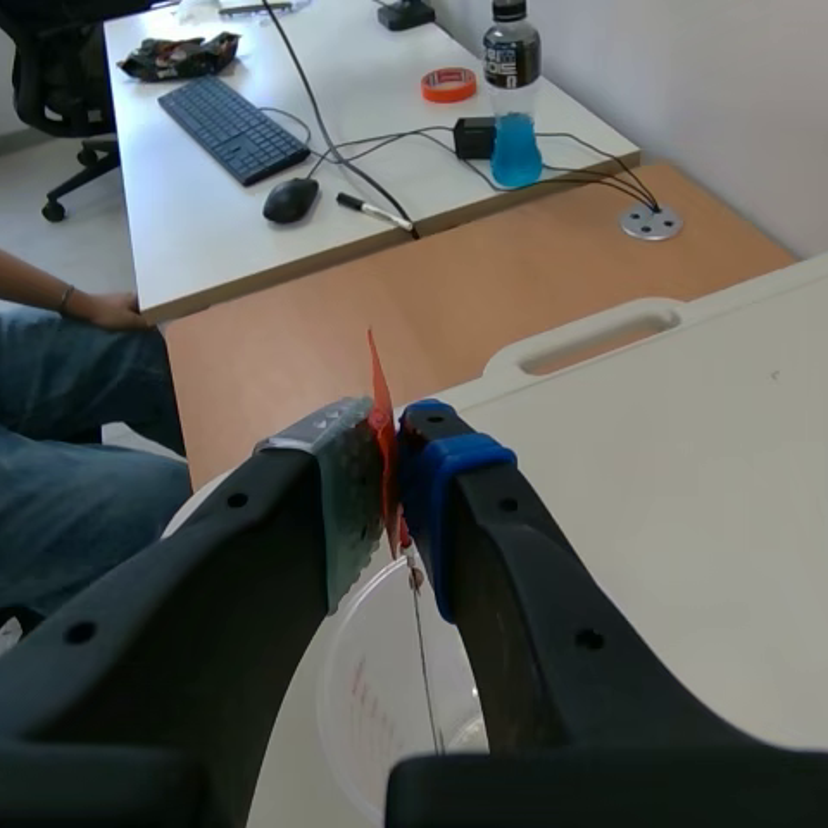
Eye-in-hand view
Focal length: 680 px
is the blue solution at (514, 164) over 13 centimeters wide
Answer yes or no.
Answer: No
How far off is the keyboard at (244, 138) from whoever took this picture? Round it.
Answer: 104 centimeters
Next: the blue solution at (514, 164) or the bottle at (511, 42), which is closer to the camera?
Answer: The bottle
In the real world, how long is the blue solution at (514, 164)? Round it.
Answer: 9 centimeters
